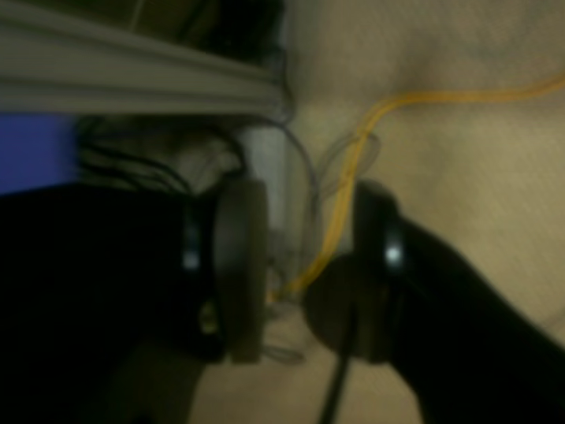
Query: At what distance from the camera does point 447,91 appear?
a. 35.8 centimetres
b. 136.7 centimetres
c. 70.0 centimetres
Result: c.
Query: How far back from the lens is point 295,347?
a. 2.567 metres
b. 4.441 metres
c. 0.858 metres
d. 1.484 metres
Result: c.
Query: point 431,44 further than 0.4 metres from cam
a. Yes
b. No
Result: a.
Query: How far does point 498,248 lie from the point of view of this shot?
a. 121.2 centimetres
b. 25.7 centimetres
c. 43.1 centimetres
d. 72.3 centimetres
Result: d.
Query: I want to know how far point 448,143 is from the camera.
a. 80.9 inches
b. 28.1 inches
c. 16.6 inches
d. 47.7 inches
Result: b.
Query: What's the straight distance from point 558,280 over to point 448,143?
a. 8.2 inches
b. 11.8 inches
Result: b.
